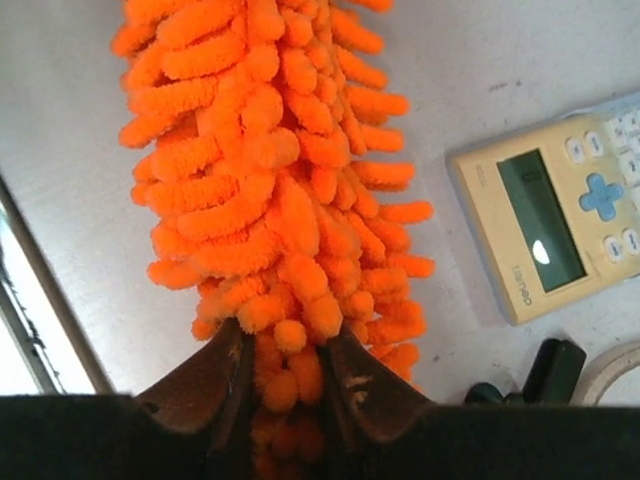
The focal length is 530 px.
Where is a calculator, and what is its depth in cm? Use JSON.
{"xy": [582, 202], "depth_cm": 22.8}
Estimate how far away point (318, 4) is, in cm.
14.5
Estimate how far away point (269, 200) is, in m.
0.13
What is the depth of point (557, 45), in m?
0.25
